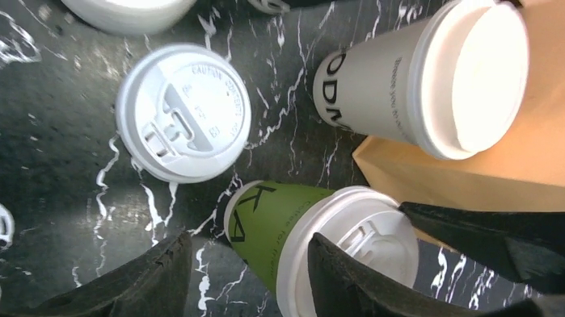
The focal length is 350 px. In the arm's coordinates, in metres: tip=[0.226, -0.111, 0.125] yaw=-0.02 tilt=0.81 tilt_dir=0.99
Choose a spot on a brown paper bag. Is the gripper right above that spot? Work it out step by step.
Brown paper bag: at (537, 173)
Where the gripper would land: (173, 192)
Error right in the picture ≈ 0.168 m
Error up in the picture ≈ 0.020 m
Picture right, in the arm's axes = (cos(yaw), sin(yaw)) = (cos(-0.02), sin(-0.02)) = (1.000, -0.020)
Picture up, in the arm's axes = (-sin(yaw), cos(yaw)) = (0.020, 1.000)
Move = error right × picture right + error up × picture up = 0.168 × (1.000, -0.020) + 0.020 × (0.020, 1.000) = (0.168, 0.017) m
Goal = tip + move = (0.226, -0.111) + (0.168, 0.017) = (0.394, -0.094) m
Distance to move = √(0.168² + 0.017²) = 0.169 m
Lined up (within 0.02 m)? 0.169 ≥ 0.02, so no
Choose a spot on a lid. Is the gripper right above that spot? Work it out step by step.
Lid: at (187, 127)
Where the gripper would land: (173, 192)
Error right in the picture ≈ 0.006 m
Error up in the picture ≈ 0.044 m
Picture right, in the arm's axes = (cos(yaw), sin(yaw)) = (cos(-0.02), sin(-0.02)) = (1.000, -0.020)
Picture up, in the arm's axes = (-sin(yaw), cos(yaw)) = (0.020, 1.000)
Move = error right × picture right + error up × picture up = 0.006 × (1.000, -0.020) + 0.044 × (0.020, 1.000) = (0.007, 0.044) m
Goal = tip + move = (0.226, -0.111) + (0.007, 0.044) = (0.233, -0.067) m
Distance to move = √(0.007² + 0.044²) = 0.045 m
Lined up (within 0.02 m)? 0.045 ≥ 0.02, so no
